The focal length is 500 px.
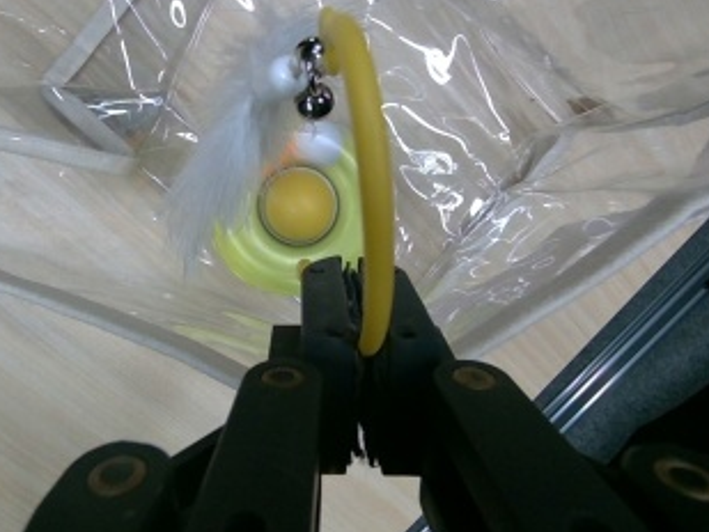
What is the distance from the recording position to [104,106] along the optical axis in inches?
9.79

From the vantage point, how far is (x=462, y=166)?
0.315 meters

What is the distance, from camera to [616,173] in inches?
13.60

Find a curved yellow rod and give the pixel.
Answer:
[377, 186]

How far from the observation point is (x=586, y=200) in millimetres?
343

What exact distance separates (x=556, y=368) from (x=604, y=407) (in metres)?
1.005

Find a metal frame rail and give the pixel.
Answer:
(627, 338)

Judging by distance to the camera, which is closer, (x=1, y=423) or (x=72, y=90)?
(x=72, y=90)

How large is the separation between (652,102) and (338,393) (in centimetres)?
34.8

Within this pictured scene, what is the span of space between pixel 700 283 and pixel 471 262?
1156 mm

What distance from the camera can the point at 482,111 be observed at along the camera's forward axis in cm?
31.2

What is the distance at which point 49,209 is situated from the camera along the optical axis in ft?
0.843

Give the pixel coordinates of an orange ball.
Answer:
[297,205]

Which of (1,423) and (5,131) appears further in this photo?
(1,423)

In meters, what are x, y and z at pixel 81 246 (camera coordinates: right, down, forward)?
(-0.153, -0.011, 0.265)

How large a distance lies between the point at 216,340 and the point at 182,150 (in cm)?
11.3

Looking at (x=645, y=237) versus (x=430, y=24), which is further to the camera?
(x=430, y=24)

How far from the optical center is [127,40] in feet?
0.819

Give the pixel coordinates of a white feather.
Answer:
(216, 180)

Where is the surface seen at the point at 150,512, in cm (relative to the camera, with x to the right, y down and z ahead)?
(-2.1, 2.5, 4.9)

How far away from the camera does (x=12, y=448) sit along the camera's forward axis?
276 millimetres
